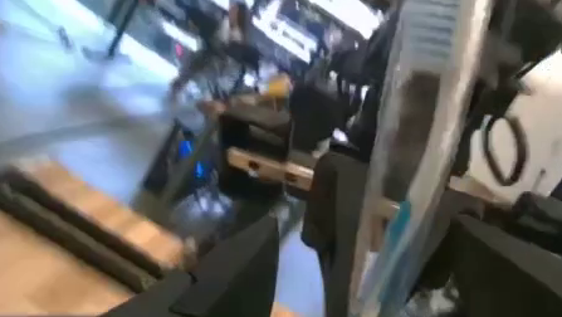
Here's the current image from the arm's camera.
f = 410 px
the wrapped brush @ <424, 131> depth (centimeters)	10
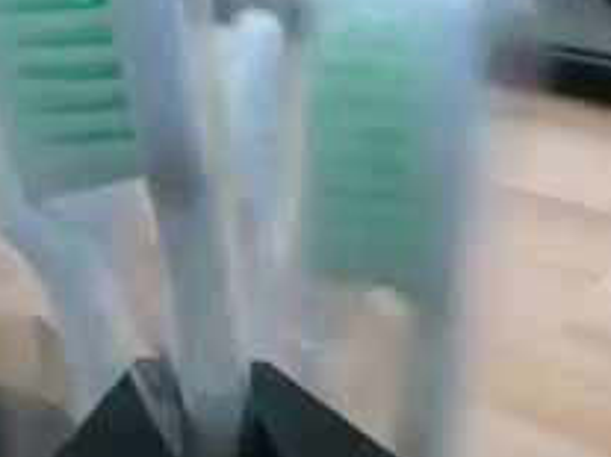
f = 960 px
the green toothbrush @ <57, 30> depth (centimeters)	9
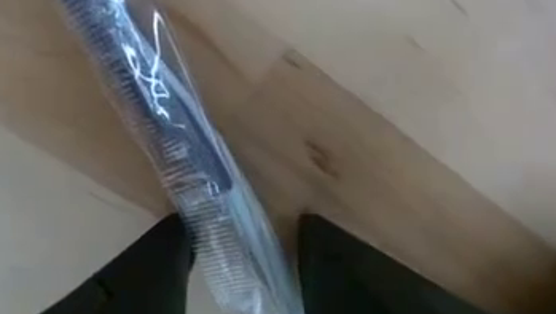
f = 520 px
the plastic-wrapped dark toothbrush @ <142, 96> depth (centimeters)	8
